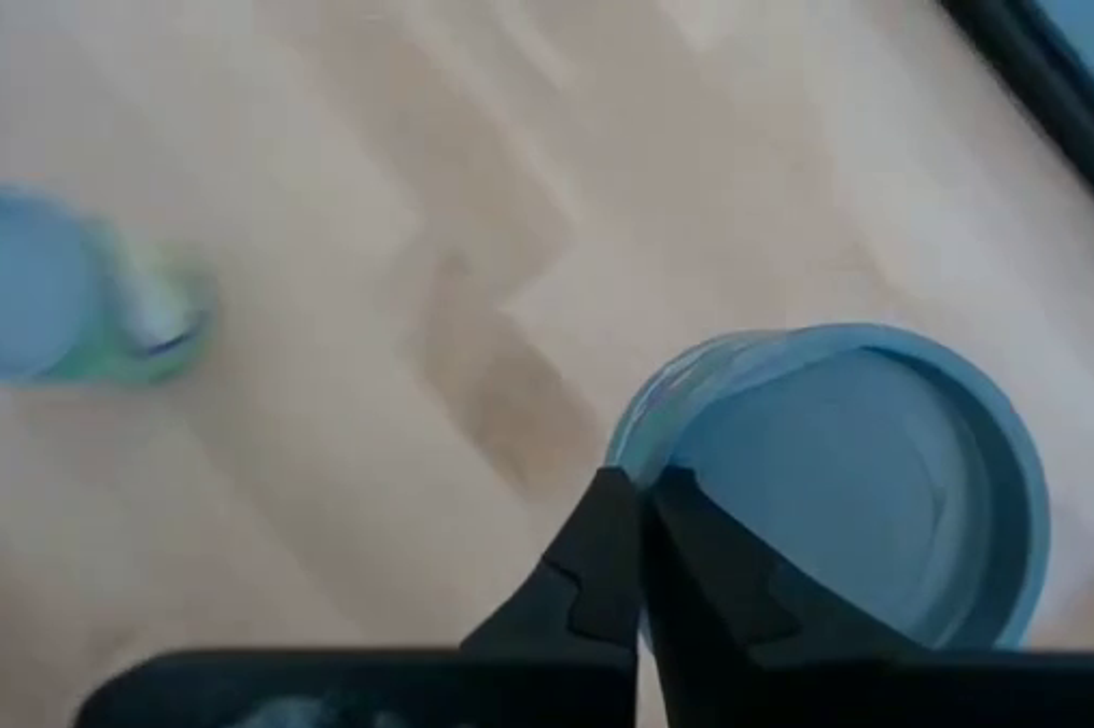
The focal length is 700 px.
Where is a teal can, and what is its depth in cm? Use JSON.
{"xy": [37, 298], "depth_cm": 22.7}
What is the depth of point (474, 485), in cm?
31.3
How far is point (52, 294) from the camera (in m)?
0.227
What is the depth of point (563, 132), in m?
0.312
